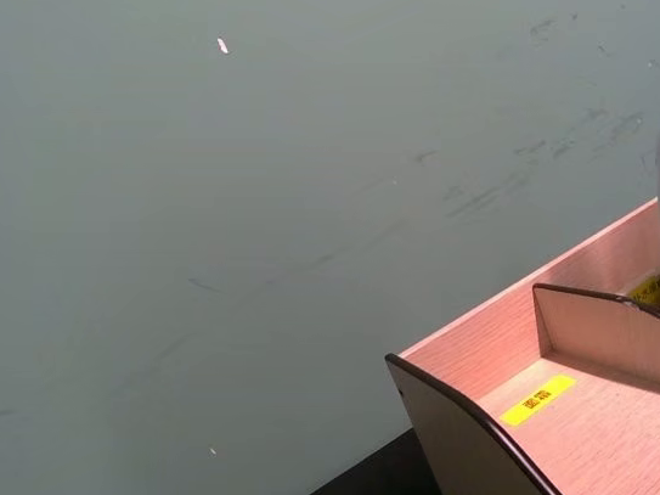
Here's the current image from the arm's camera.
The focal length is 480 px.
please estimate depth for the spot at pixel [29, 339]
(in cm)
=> Roughly 30.1cm.
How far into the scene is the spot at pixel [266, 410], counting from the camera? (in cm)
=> I'd estimate 35.7cm.
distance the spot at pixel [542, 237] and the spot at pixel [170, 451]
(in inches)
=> I get 14.2in.
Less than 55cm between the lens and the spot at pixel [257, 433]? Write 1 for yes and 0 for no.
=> 1
